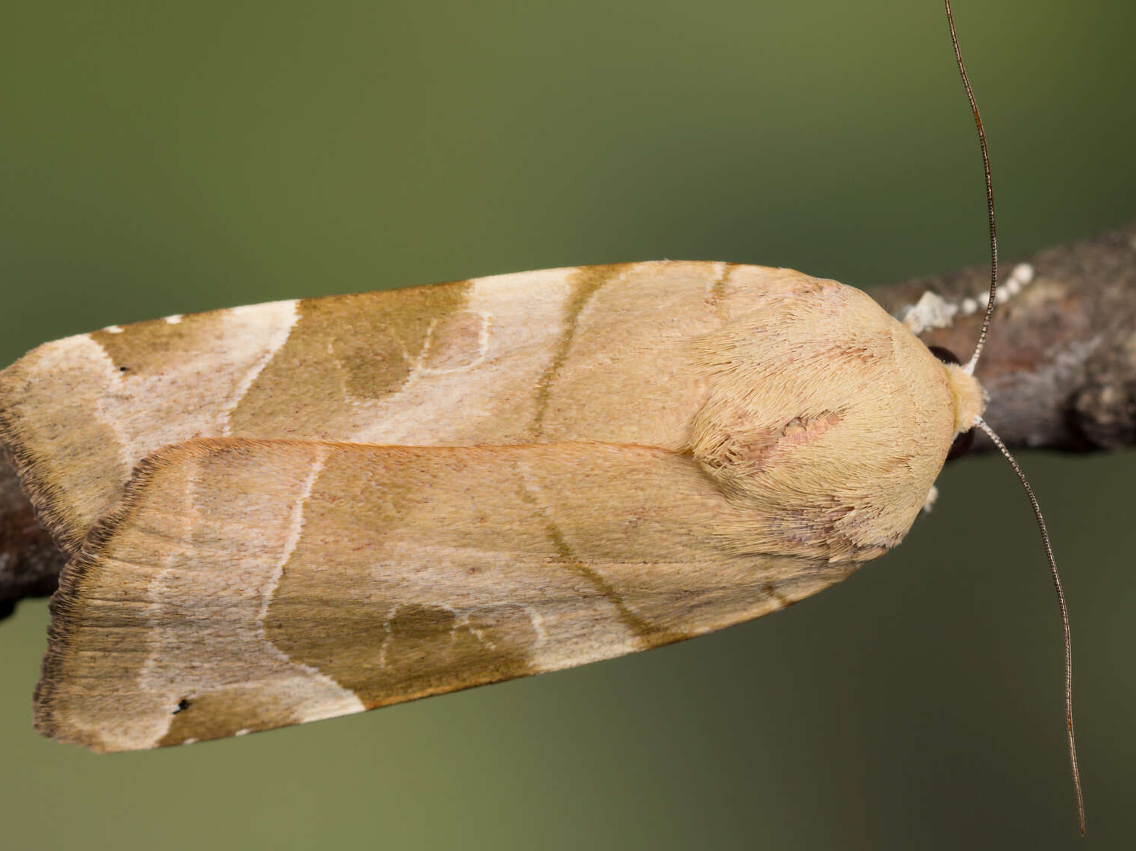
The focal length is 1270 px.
(1) How much distance separates the camera from the moth seen at (x=460, y=480) (cm)?
Solution: Maybe 3.4 cm.
(2) Tell me how far into the scene pixel (x=934, y=408) sits, measured from the camera. I need it in cm.
Solution: The camera is 3.5 cm from pixel (x=934, y=408).
(3) From where this photo was taken, how far away is pixel (x=533, y=310) (cm)?
Solution: Its depth is about 3.5 cm.
(4) Distance of pixel (x=533, y=310) relative to the moth seen at (x=460, y=480) (cm)?
Solution: Around 0.5 cm, point to point.
(5) Estimate the camera's range to pixel (x=480, y=607). I need it in cm.
Solution: It's roughly 3.5 cm from the lens.
(6) depth from camera for pixel (x=341, y=431)
I need it in cm.
Solution: It's 3.4 cm away.
(7) How far is pixel (x=934, y=408) away from pixel (x=341, y=431) (cm)?
Solution: Around 1.6 cm, point to point.
